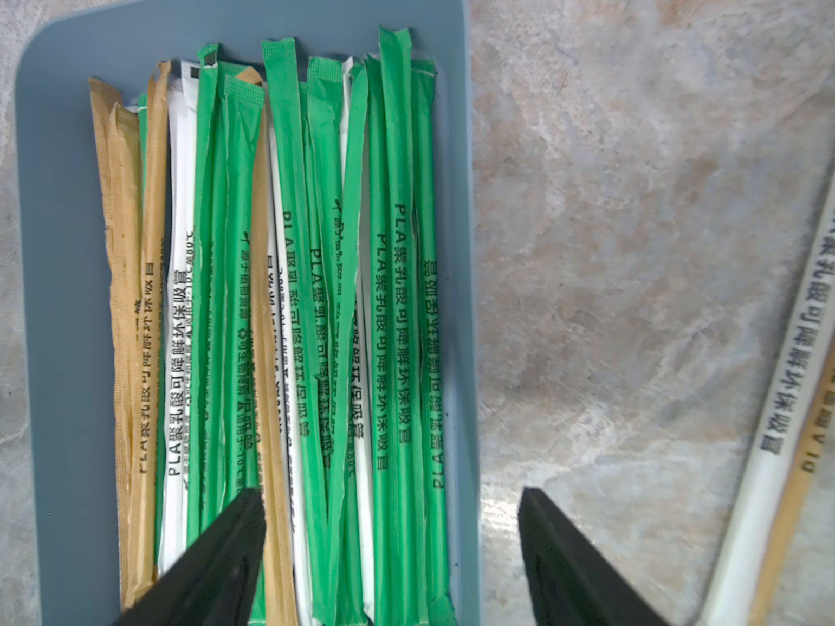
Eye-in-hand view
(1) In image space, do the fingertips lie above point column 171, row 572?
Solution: Yes
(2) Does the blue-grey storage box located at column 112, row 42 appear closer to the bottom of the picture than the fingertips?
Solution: No
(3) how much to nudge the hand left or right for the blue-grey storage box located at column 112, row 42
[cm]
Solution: Left 12.9cm
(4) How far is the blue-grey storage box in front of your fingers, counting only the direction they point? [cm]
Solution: 12.4cm
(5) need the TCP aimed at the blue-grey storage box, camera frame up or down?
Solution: Up
